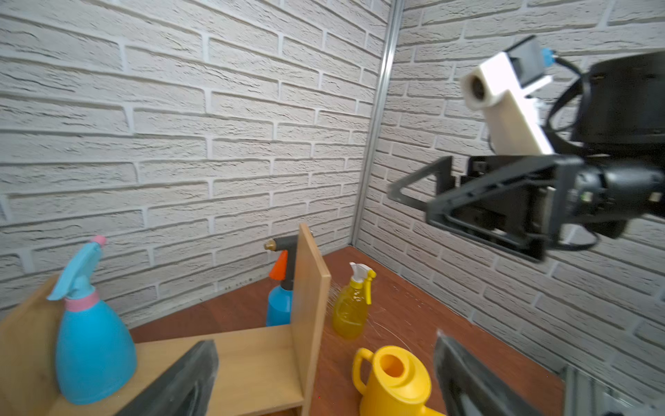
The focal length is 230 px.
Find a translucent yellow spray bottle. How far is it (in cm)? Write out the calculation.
Location: (354, 299)
Opposite edges: (343, 337), (363, 264)
Size in the image = √((363 - 343)² + (337 - 264)²) = 76 px
Real size ≈ 18.2 cm
Depth = focal length × real size / size in the image = 230 × 18.2 / 76 = 55.1 cm
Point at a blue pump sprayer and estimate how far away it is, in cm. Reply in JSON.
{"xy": [95, 350], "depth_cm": 31.0}
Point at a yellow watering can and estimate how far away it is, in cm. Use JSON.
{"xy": [396, 392], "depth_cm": 35.8}
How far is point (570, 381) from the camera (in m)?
0.551
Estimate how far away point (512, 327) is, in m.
0.669
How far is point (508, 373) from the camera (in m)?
0.552
